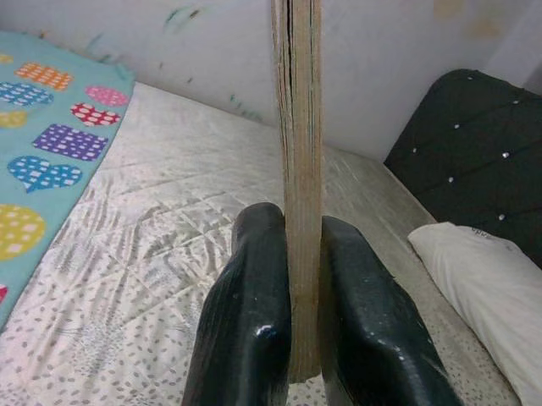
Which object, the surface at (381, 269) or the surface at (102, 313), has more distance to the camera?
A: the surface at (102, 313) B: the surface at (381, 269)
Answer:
A
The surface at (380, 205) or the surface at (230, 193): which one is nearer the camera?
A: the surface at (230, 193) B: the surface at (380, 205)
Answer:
A
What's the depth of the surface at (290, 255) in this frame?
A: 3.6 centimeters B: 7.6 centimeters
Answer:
B
